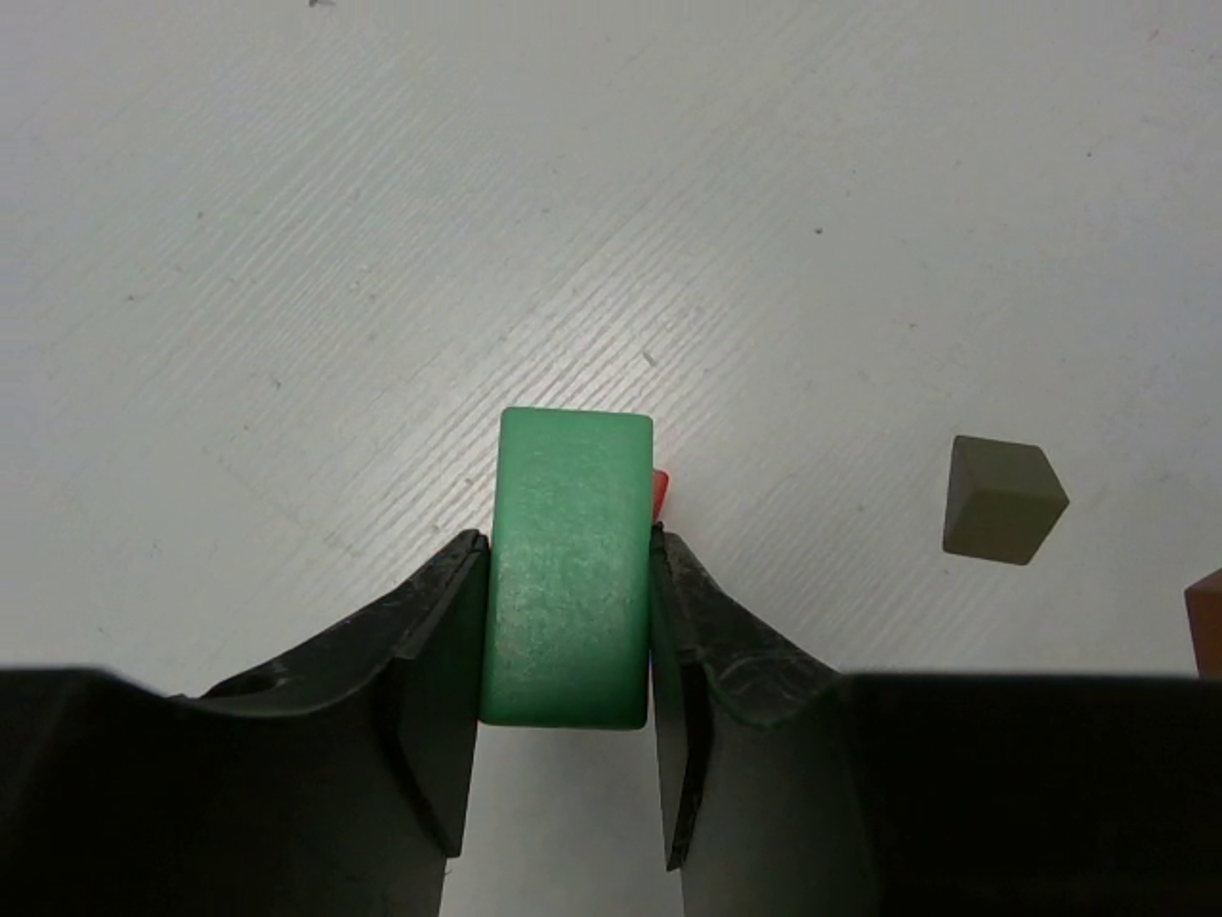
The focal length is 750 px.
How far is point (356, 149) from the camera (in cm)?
26.3
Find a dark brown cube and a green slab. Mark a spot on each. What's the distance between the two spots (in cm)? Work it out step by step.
Dark brown cube: at (1007, 497), depth ~ 22.9 cm
Green slab: at (566, 650), depth ~ 13.1 cm
Offset across the image ~ 13.3 cm
Depth offset = 22.9 - 13.1 = 9.8 cm
Straight-line distance = sqrt(offset across the image**2 + depth offset**2) = sqrt(13.3**2 + 9.8**2) = 16.5 cm
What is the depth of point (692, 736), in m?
0.080
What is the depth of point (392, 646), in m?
0.087
